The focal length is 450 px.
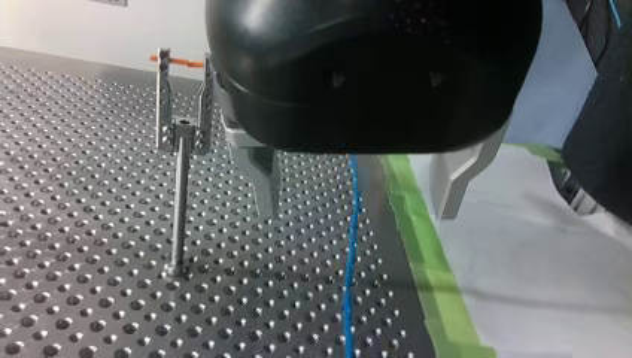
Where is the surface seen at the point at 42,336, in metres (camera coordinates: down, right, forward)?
(0.088, -0.171, 0.278)

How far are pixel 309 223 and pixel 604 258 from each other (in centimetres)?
36.1

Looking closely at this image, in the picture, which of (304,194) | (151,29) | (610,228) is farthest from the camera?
(151,29)

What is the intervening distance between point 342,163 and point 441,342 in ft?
0.87

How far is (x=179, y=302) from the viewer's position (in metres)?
0.32

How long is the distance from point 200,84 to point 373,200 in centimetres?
33.0

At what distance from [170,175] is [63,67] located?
28.8 centimetres

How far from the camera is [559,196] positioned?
687mm

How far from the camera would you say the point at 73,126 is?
0.49m

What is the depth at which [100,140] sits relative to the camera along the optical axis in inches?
18.62

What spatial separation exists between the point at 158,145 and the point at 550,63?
0.91 meters

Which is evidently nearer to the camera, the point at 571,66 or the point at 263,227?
the point at 263,227

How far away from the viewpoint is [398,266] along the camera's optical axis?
0.41 m

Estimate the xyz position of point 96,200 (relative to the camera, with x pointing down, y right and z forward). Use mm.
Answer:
(6, -194, 391)

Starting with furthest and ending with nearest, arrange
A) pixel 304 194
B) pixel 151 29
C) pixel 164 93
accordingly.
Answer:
pixel 151 29 > pixel 304 194 > pixel 164 93

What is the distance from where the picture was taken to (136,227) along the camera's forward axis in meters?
0.38

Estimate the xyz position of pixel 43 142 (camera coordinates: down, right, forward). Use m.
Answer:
(-0.050, -0.273, 0.448)

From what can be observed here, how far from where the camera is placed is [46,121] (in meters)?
0.48

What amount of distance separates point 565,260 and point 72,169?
1.702ft

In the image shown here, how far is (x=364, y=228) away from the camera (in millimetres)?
443

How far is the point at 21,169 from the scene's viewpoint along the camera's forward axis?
40.5 cm

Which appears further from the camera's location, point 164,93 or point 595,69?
point 595,69

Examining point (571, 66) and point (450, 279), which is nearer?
point (450, 279)
